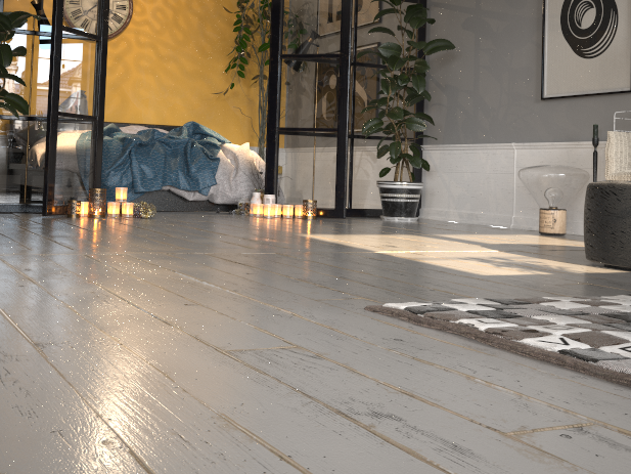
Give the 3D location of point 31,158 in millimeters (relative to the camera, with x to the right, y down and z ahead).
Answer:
(-1911, -527, 6042)

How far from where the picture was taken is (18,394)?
1340 mm

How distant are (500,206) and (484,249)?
2.30 meters

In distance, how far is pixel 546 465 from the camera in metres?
1.11

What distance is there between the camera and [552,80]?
601 centimetres

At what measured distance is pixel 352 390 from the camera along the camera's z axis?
1.45 m

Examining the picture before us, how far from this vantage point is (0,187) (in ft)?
19.6

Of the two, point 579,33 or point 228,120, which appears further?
point 228,120

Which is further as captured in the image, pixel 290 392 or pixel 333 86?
pixel 333 86

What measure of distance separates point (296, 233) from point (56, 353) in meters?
3.39

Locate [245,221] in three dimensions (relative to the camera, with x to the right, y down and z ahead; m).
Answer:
(-0.46, -0.10, 6.01)

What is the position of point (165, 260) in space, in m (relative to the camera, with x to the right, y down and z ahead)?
(-0.54, 0.08, 3.29)

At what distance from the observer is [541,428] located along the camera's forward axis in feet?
4.17

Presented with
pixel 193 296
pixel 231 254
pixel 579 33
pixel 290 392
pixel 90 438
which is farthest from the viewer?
pixel 579 33

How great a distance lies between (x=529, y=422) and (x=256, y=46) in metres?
8.24

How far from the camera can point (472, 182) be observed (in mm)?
6850

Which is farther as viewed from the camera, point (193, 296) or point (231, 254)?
point (231, 254)

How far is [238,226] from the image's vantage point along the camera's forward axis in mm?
5453

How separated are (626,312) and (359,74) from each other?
16.9 feet

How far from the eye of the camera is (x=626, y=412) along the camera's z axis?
1363mm

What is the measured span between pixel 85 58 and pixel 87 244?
2.48 m

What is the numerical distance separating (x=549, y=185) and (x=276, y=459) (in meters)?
4.71

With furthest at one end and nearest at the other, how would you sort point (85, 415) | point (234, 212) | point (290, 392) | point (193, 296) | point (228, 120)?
point (228, 120)
point (234, 212)
point (193, 296)
point (290, 392)
point (85, 415)
